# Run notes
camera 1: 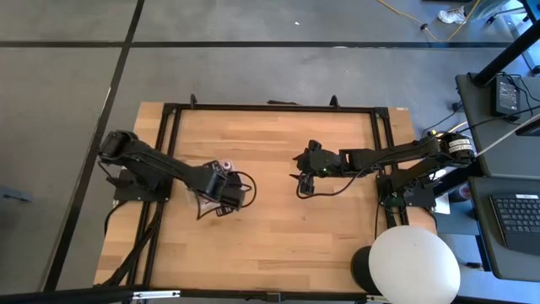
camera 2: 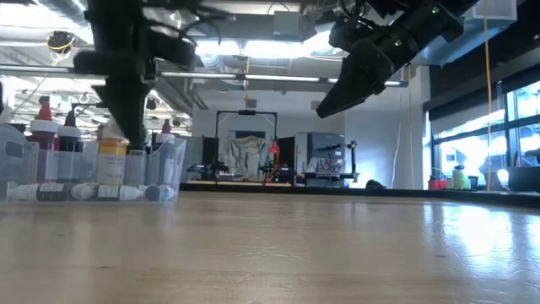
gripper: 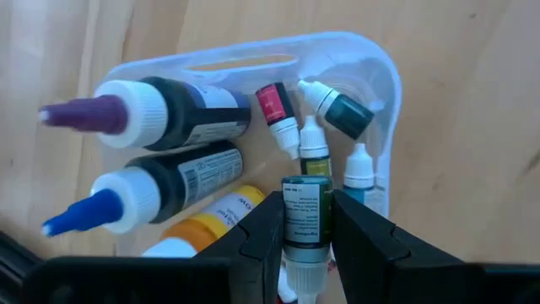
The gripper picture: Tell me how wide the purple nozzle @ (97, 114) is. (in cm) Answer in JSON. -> {"result_cm": 1.1}
